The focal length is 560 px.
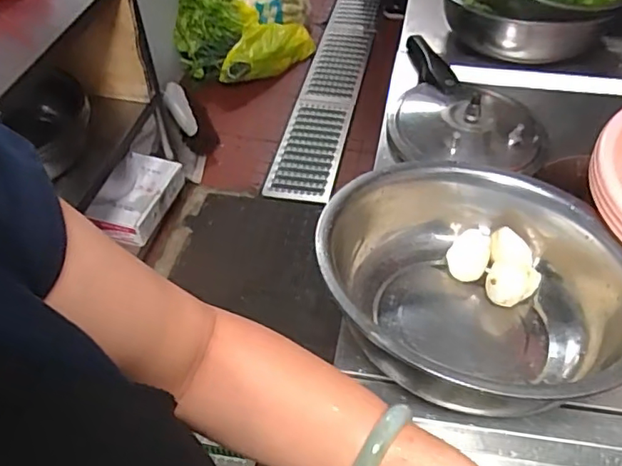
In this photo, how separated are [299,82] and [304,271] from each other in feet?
3.12

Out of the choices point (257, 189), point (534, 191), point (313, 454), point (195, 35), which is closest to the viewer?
point (313, 454)

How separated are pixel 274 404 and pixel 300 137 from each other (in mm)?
1872

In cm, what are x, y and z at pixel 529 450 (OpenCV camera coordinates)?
(23.5, 23.3, 57.7)

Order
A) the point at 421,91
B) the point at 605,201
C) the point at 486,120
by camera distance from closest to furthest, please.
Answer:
the point at 605,201, the point at 486,120, the point at 421,91

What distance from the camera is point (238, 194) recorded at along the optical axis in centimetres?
198.4

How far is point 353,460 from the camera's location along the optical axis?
13.84 inches

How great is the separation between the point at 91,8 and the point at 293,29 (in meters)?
1.13

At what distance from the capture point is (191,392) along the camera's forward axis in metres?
0.37

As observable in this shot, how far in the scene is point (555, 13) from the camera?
0.91 meters

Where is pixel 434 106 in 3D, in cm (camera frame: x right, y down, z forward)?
(21.4, -21.8, 96.4)

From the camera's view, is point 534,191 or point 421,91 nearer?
point 534,191

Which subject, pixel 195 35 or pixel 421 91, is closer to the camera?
pixel 421 91

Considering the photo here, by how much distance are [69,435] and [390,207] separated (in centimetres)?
57.9

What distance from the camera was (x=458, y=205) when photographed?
76.2 centimetres

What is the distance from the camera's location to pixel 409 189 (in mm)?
765

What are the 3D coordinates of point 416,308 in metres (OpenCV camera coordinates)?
(0.134, 0.096, 0.700)

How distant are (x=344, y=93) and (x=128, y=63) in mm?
999

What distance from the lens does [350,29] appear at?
2610 millimetres

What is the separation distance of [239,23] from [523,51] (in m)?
1.57

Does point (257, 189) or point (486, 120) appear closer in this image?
point (486, 120)

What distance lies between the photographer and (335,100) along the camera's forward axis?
2271 mm

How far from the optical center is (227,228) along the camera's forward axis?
72.70 inches
